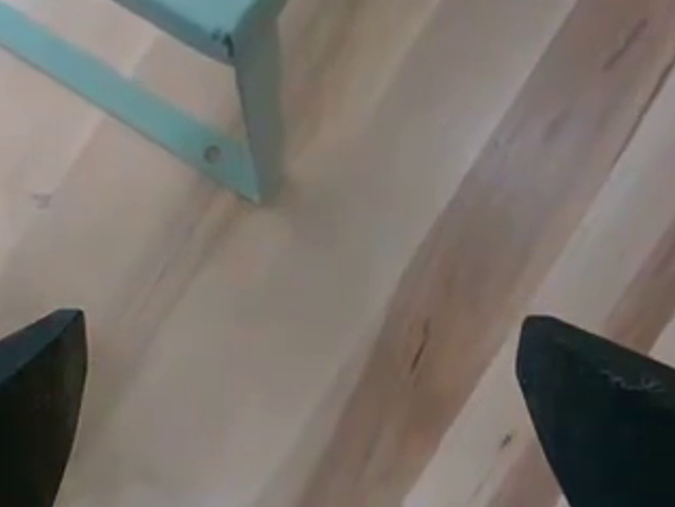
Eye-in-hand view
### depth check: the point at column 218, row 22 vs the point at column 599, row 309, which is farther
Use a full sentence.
In this photo, of the point at column 218, row 22 and the point at column 599, row 309, the more distant one is the point at column 599, row 309.

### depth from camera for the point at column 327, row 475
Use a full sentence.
The estimated depth of the point at column 327, row 475 from the camera is 25.7 cm.

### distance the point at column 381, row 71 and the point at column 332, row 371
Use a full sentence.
From the point at column 381, row 71 to the point at column 332, row 371 it is 11.8 cm.

